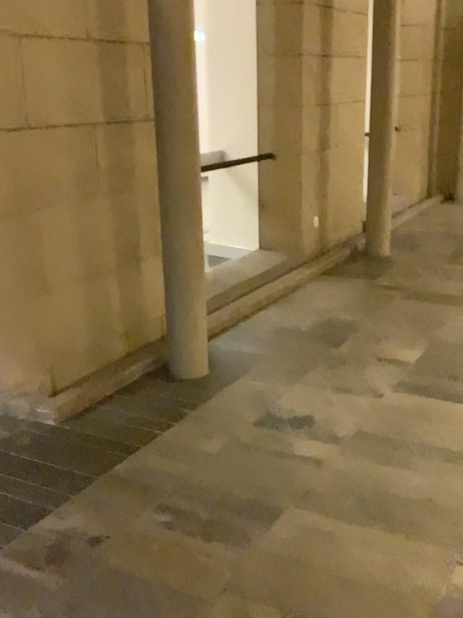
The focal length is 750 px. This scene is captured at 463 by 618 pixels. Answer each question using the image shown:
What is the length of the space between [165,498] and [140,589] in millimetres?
546

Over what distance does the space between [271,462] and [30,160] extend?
5.90ft

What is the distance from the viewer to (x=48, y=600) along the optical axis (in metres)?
2.26

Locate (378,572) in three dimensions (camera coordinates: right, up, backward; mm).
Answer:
(461, -829, -2372)

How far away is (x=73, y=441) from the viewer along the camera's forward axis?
3.32 m

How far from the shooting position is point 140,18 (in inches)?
164

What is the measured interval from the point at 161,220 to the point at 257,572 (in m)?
2.11

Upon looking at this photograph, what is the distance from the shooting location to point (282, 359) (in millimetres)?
4234

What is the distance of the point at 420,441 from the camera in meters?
3.25

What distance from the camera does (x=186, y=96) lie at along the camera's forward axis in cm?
365

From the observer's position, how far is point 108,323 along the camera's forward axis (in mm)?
4250

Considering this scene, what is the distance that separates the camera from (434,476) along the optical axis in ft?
9.70

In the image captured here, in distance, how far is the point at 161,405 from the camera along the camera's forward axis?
3.68 meters

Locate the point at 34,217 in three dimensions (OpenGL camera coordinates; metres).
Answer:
(-0.95, 0.44, -3.63)

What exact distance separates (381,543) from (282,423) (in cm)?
100

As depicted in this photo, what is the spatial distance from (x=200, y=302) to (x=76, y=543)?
5.39 feet

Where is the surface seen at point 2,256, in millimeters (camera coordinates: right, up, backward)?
(-1064, 243, -3496)
